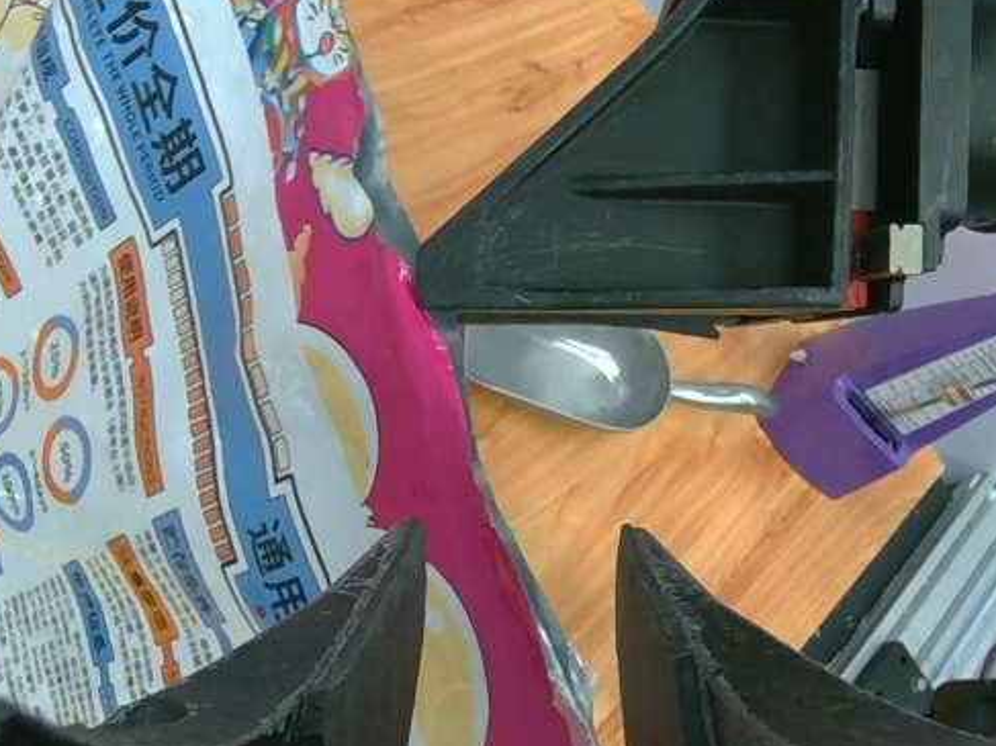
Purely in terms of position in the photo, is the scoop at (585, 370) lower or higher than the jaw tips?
higher
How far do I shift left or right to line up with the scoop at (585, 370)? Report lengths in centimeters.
4cm to the right
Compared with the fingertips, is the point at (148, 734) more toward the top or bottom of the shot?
bottom
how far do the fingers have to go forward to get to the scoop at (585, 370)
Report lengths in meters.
0.32m
